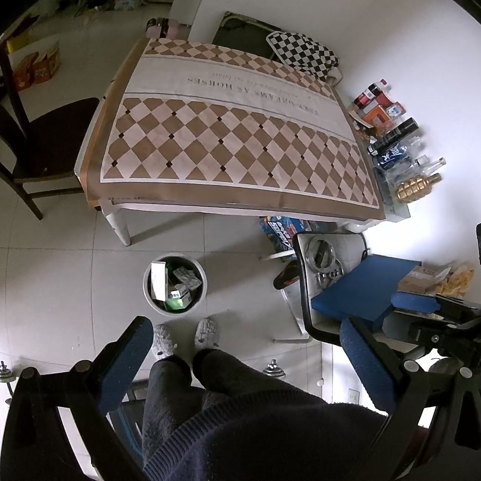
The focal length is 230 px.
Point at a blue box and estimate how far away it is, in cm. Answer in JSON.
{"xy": [358, 292], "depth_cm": 76.9}
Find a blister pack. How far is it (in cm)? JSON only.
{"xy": [188, 276], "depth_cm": 89.3}
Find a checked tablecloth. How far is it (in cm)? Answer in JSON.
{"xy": [236, 147], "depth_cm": 51.5}
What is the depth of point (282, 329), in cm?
125.4
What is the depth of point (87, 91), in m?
1.070
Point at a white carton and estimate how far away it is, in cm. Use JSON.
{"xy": [158, 279], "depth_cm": 79.9}
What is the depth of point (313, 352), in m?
1.300
